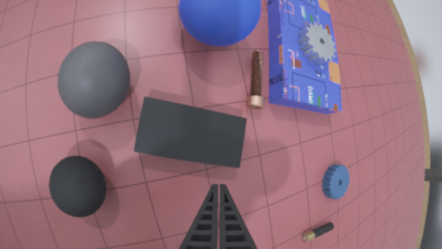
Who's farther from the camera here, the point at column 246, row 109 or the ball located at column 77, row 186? The point at column 246, row 109
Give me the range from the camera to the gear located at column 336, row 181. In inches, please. 7.5 in
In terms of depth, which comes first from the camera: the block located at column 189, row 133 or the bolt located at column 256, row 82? The block
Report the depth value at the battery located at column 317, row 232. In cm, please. 18.3 cm
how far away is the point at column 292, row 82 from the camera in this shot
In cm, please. 16.6 cm
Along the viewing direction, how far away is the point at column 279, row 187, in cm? 18.1 cm
